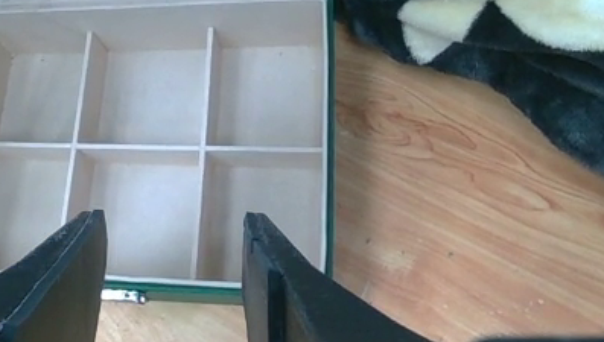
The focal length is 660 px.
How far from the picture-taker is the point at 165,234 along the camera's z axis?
39.4 centimetres

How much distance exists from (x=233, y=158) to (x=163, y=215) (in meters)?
0.06

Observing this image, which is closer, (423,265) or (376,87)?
(423,265)

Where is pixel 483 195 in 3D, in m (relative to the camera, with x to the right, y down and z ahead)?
(0.102, 0.014, 0.401)

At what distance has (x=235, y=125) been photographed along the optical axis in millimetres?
413

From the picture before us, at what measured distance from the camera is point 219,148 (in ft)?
1.25

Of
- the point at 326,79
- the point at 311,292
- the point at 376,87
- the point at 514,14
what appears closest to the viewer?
the point at 311,292

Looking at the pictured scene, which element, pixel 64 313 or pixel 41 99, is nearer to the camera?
pixel 64 313

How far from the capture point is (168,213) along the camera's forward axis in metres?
0.40

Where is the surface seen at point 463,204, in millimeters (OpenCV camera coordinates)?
(91, 19, 399)

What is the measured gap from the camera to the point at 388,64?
42.7 centimetres

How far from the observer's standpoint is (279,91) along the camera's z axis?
417mm

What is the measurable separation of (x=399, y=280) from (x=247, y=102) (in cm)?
14.1

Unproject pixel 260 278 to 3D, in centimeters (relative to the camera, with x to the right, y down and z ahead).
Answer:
(-0.7, 1.7, 10.7)

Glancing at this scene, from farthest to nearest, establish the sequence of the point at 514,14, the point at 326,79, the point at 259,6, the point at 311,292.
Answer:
1. the point at 259,6
2. the point at 326,79
3. the point at 514,14
4. the point at 311,292

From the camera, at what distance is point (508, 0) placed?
306 mm

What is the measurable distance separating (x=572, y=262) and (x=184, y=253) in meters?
0.22

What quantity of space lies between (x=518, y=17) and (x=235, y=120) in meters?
0.18

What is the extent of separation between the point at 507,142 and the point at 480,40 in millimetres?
99

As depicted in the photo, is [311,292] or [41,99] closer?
[311,292]

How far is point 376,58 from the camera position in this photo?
429 mm

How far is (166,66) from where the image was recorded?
42.6 cm

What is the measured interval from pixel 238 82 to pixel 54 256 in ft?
1.05
